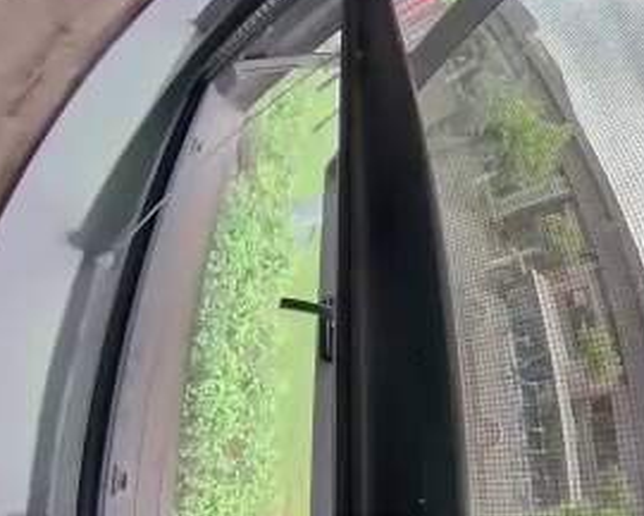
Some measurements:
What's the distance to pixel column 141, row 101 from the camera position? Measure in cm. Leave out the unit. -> 157.3
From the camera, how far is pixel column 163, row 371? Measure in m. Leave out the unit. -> 0.405
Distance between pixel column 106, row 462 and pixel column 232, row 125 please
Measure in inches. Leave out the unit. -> 23.1
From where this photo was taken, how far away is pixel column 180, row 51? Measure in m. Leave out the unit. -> 1.899
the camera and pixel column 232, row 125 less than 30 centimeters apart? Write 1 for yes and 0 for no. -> 0
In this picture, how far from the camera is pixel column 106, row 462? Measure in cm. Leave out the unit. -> 30.4
